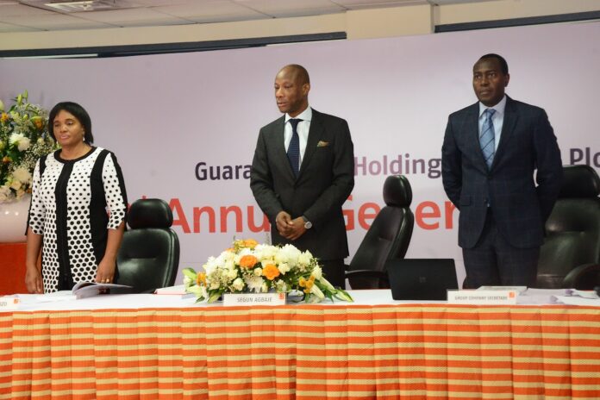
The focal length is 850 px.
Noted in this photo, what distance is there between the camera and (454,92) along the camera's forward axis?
628 centimetres

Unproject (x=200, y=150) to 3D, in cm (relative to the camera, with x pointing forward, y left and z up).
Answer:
(680, 79, 40)

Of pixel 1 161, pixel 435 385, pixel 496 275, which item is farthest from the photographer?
pixel 1 161

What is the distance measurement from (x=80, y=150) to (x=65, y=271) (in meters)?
0.51

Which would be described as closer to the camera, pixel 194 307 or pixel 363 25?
pixel 194 307

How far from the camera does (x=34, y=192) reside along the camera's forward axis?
362 cm

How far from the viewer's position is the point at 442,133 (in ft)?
20.6

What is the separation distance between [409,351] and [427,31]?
479 centimetres

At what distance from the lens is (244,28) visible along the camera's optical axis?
7.34m

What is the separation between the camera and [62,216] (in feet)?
11.6

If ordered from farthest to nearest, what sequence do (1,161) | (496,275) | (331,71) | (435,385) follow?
(331,71) → (1,161) → (496,275) → (435,385)

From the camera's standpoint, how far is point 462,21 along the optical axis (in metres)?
6.86

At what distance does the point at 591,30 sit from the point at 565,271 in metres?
1.97

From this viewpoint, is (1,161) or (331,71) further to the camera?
(331,71)

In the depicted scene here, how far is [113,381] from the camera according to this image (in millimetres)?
2533

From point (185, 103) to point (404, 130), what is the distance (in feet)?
5.89

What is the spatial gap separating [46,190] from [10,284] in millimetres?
2373

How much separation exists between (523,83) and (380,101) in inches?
41.3

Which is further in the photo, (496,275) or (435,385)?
(496,275)

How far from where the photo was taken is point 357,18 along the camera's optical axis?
273 inches

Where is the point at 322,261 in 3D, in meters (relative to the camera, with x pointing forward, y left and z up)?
(4.01, -0.11, -0.29)

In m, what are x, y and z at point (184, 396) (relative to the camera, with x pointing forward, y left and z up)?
(2.49, 0.34, -0.58)

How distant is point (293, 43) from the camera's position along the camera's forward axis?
719cm
